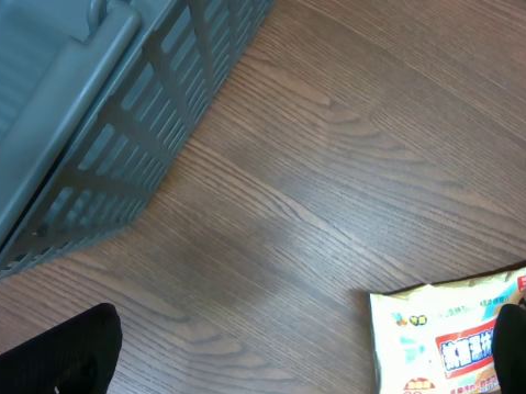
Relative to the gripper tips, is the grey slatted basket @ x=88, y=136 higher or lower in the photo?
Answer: The grey slatted basket @ x=88, y=136 is higher in the photo.
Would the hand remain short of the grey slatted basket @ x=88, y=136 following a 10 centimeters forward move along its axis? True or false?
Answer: false
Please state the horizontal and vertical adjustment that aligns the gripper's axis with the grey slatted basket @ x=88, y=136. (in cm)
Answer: The sideways and vertical offset from the gripper's axis to the grey slatted basket @ x=88, y=136 is 9 centimeters left and 3 centimeters up.
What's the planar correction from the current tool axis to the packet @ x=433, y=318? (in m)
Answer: To line the gripper up with the packet @ x=433, y=318 in its own frame, it should move 0.15 meters right and 0.22 meters down.
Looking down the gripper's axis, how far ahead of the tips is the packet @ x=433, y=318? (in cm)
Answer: The packet @ x=433, y=318 is 23 centimeters ahead.
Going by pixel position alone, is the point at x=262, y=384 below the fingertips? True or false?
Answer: True.
